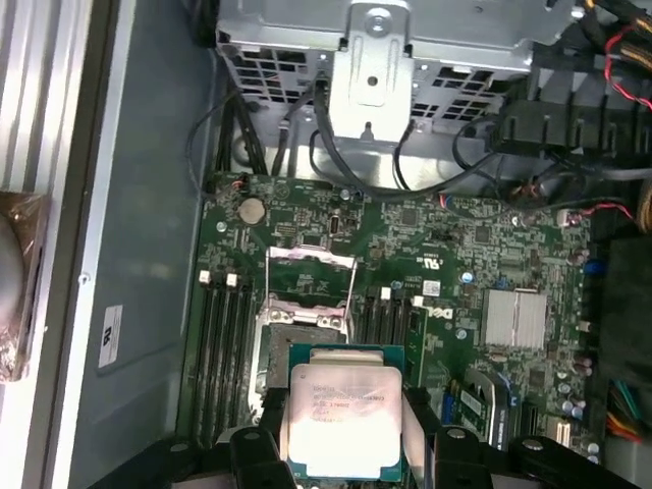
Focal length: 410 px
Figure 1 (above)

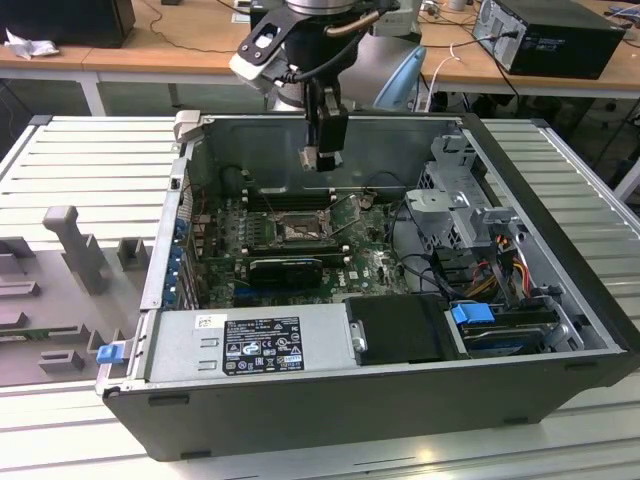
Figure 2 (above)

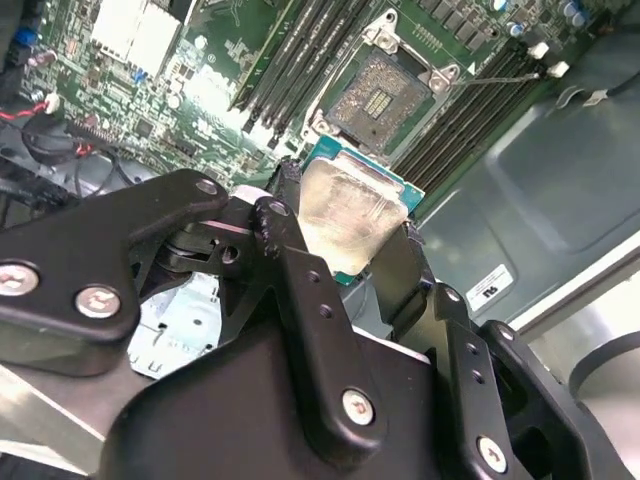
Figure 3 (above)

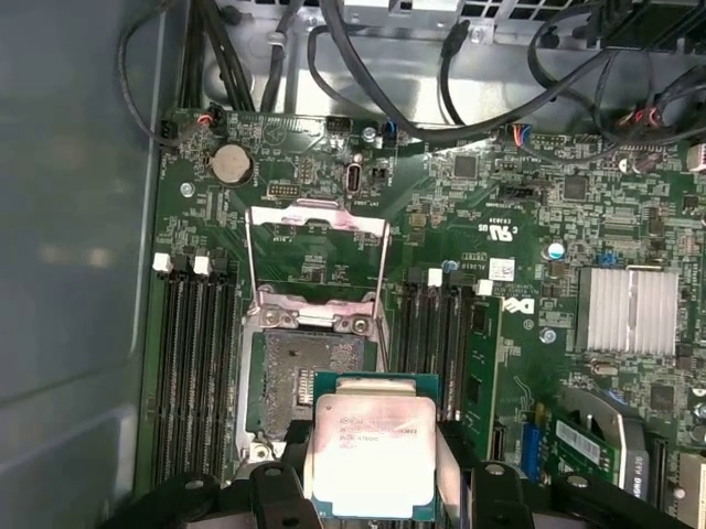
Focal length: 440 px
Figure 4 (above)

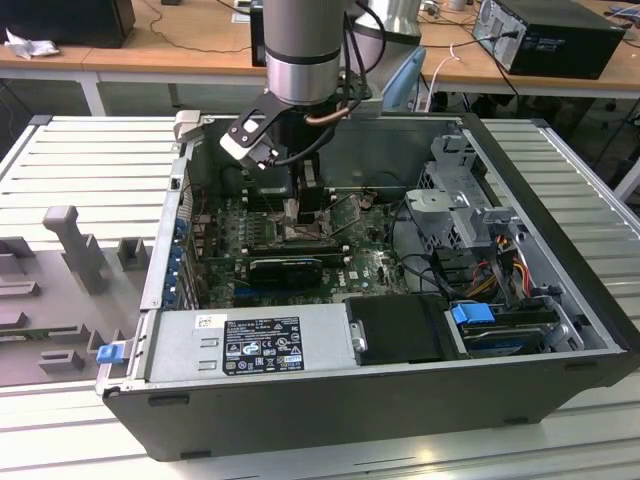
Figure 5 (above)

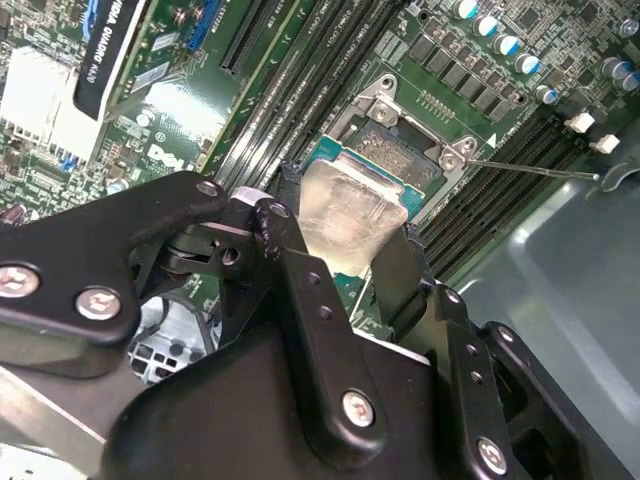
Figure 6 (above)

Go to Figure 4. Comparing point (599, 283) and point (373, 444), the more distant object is point (599, 283).
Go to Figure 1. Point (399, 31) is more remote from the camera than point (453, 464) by 0.146 meters.
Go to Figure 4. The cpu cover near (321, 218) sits 0.229 meters from the camera.
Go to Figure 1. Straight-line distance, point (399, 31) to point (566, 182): 0.181 meters.
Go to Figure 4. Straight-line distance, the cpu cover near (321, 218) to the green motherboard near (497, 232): 0.092 meters.
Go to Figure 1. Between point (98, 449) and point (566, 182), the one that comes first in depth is point (98, 449).
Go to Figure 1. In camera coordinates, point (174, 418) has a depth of 0.309 meters.
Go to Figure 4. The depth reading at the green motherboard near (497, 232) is 0.229 meters.
